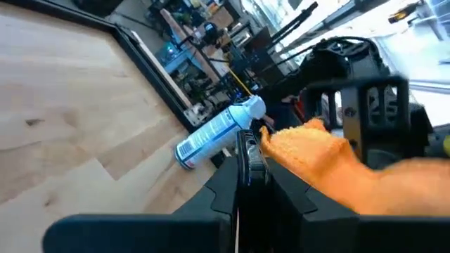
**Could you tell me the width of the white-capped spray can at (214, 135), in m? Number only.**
0.065

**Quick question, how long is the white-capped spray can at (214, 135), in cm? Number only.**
21.9

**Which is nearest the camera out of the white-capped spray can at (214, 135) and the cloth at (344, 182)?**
cloth

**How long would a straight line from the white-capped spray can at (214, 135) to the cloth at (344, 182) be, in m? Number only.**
0.357

